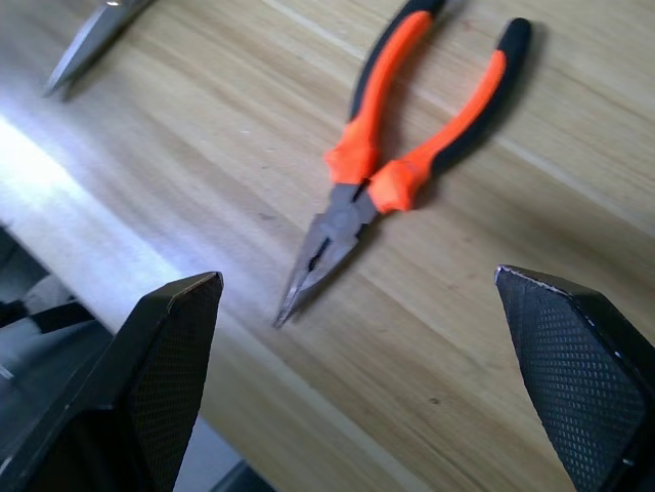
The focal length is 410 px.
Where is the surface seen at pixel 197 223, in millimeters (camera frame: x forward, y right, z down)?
(209, -65, -10)

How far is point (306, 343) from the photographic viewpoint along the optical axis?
194mm

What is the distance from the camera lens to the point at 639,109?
15.5 cm

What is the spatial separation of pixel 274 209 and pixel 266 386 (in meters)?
0.088

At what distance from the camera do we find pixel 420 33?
0.167 m

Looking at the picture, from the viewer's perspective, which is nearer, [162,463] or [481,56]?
[162,463]

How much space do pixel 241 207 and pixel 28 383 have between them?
0.946ft

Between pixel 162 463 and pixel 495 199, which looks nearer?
pixel 162 463

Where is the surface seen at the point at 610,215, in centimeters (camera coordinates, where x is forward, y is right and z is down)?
(15.7, 11.3, -1.1)

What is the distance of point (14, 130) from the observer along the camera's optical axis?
24.5cm

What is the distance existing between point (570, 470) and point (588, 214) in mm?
119

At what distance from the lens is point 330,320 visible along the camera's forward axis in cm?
19.0

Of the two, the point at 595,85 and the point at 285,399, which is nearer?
the point at 595,85

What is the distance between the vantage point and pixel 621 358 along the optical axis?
6.0 cm

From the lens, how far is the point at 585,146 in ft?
0.523

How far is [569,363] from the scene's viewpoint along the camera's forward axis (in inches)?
2.83

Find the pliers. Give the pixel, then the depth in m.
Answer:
(410, 157), 0.166 m

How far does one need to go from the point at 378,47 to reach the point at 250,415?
7.21 inches
